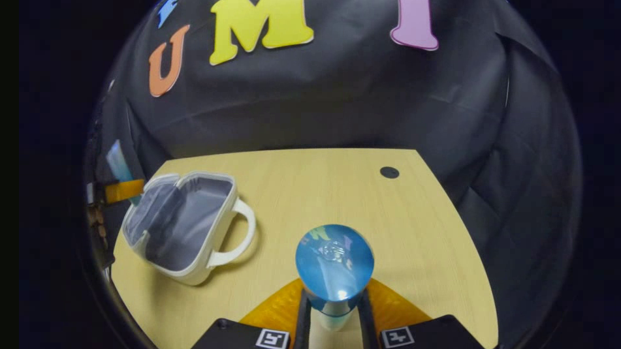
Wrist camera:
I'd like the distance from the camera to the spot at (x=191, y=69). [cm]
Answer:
57.5 cm.
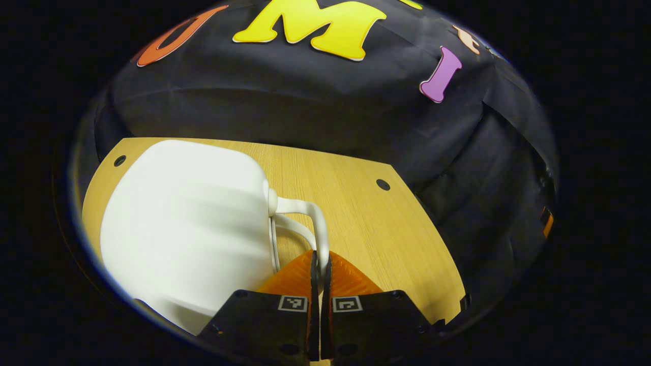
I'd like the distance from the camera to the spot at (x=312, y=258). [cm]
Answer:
12.5 cm.
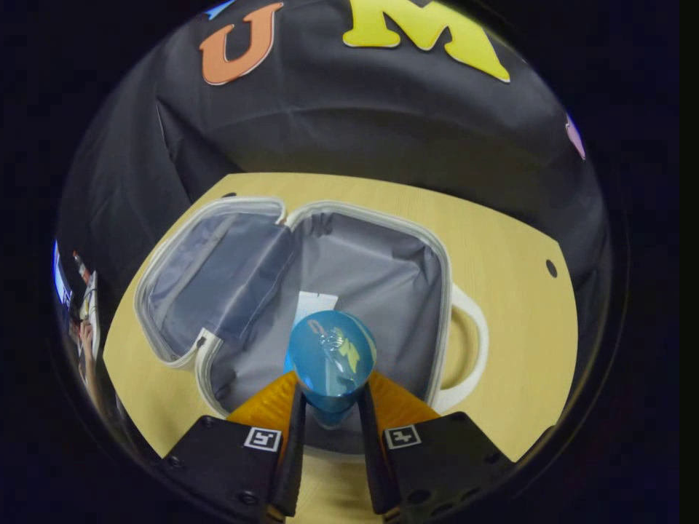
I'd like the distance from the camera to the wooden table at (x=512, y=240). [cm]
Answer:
38.6 cm.
